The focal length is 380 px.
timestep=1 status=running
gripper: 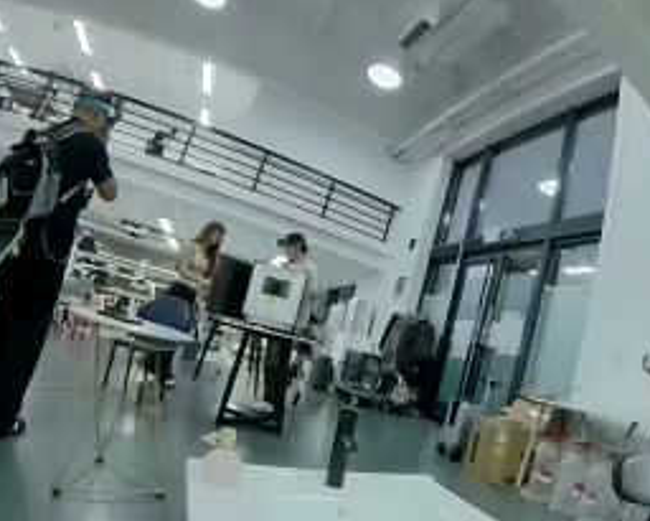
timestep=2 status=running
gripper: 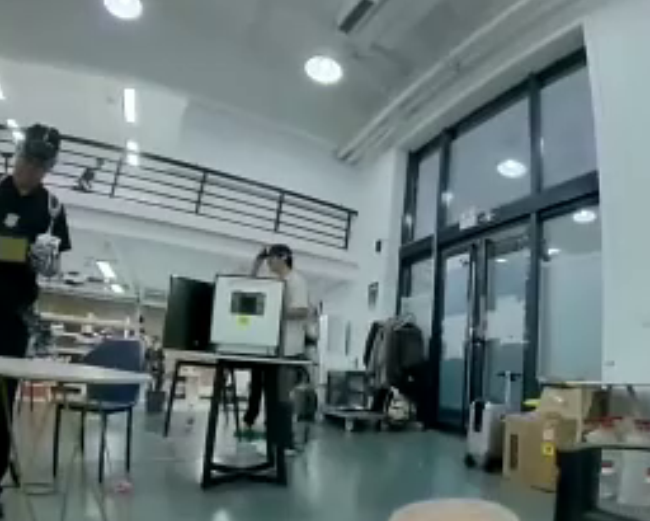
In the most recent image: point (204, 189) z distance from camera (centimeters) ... 597
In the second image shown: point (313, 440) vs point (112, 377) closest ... point (112, 377)
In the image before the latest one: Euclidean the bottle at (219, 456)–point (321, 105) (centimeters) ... 690
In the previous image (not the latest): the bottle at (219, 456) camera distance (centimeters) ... 66
